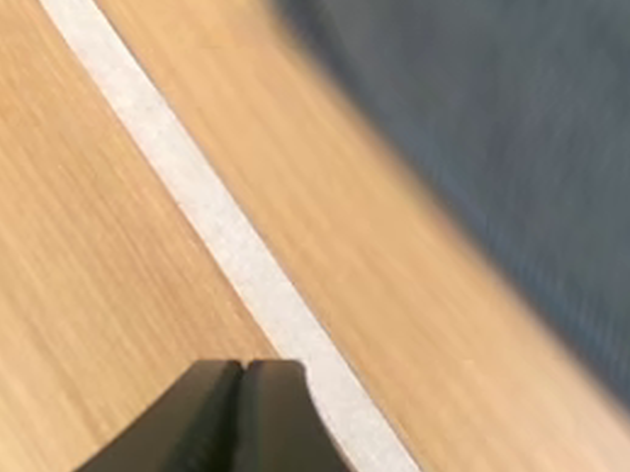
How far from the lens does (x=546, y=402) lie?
0.226 meters

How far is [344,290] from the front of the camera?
0.756ft

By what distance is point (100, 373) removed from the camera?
0.229 metres

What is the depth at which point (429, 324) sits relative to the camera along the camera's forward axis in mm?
229

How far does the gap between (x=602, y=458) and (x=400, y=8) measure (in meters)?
0.120

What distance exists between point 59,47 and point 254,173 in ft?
0.195

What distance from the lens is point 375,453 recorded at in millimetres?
225

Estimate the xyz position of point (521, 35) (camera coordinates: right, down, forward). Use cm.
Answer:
(5.3, -5.1, 23.8)

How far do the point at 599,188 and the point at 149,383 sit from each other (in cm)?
11.8

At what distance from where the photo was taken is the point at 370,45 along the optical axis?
238 mm

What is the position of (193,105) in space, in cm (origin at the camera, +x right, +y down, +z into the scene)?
(-3.0, -3.3, 23.7)

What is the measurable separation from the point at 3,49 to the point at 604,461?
17.7cm

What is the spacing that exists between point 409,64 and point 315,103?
2.6 cm

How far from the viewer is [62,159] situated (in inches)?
9.27

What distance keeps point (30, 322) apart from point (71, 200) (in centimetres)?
3.1

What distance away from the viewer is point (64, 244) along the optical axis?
0.233 meters

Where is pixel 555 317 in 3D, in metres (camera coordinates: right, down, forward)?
(0.058, 0.019, 0.229)

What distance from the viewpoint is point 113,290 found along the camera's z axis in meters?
0.231
